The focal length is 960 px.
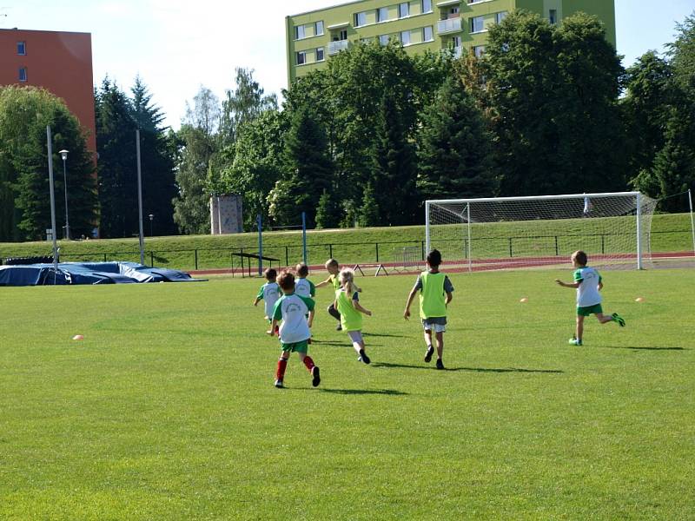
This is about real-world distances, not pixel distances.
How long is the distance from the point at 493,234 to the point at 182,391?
42127 millimetres

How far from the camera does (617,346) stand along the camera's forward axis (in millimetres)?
14812

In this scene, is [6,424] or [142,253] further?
[142,253]

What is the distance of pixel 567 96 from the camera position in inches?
2507

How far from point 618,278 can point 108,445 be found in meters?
26.5

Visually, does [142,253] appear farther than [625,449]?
Yes

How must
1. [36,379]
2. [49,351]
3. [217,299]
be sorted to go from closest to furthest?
[36,379] < [49,351] < [217,299]

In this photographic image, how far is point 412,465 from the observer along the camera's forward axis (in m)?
7.67

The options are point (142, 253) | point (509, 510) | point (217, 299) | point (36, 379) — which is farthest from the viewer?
point (142, 253)

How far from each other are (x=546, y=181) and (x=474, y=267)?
21.5 meters

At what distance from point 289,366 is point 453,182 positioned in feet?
155

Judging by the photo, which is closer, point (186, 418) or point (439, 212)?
point (186, 418)

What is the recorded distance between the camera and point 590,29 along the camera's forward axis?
6438 cm

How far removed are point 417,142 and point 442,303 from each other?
5586 centimetres

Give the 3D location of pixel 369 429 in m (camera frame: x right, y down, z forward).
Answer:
(0.21, 1.59, 9.08)

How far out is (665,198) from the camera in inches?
2329

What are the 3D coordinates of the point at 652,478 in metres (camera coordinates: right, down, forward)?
(2.27, 1.62, 7.15)

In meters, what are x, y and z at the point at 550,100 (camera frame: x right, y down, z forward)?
(13.55, -10.70, 64.25)

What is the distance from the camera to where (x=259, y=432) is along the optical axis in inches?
356

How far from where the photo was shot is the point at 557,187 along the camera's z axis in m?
64.1

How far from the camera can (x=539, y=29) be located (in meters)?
64.2

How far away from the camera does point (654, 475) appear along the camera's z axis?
7.21 meters

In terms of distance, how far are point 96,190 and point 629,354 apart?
67509 millimetres
